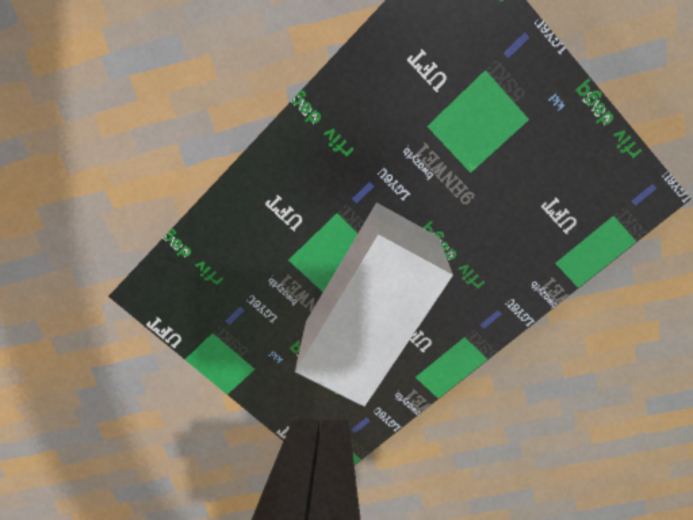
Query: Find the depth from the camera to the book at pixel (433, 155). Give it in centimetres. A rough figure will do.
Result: roughly 27 centimetres
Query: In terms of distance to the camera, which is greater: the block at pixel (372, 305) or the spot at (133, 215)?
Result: the spot at (133, 215)
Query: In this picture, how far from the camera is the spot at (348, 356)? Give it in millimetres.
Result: roughly 250 millimetres
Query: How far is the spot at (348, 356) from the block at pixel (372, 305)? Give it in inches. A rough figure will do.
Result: roughly 1 inch
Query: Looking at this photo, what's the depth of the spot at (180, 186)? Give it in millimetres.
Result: roughly 303 millimetres
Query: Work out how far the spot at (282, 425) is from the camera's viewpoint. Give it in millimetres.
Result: roughly 322 millimetres
